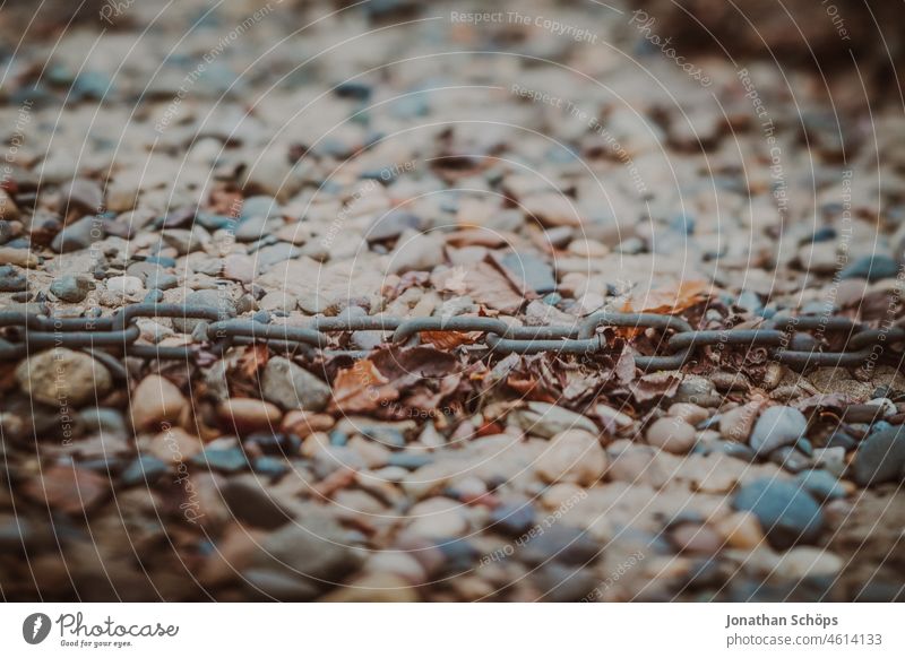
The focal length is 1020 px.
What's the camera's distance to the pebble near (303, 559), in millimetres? From where the picture was taken, the pebble near (303, 559) is about 395 mm away.
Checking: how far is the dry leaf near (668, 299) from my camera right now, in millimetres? The depth of the dry leaf near (668, 299) is 444 mm.
